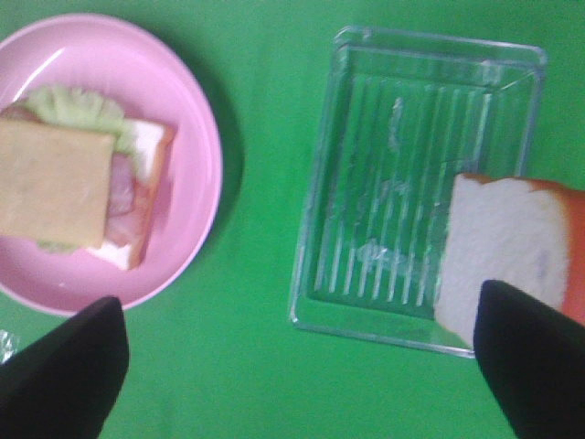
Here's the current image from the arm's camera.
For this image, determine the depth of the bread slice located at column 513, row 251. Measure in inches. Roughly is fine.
10 in.
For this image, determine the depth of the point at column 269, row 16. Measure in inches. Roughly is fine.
13 in.
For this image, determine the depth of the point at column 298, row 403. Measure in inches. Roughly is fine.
14 in.
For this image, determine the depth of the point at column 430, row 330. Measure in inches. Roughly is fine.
14 in.
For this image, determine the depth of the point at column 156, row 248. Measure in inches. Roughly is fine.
14 in.
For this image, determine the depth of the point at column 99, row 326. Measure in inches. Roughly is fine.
4 in.
